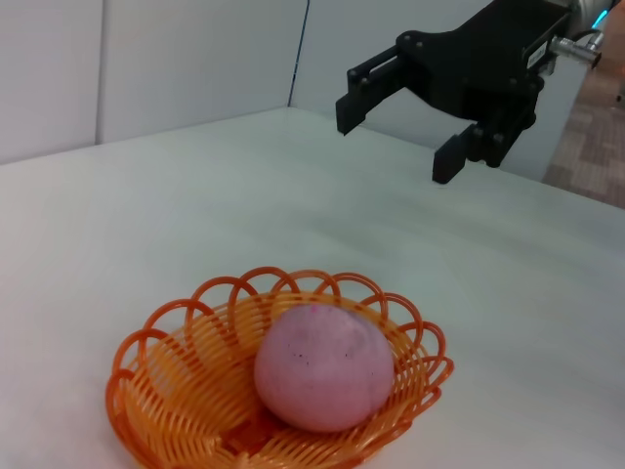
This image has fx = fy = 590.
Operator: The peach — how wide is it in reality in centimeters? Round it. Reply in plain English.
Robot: The estimated width of the peach is 6 cm.
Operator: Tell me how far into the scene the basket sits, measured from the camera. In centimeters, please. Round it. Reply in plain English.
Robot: From where the picture was taken, the basket is about 25 cm away.
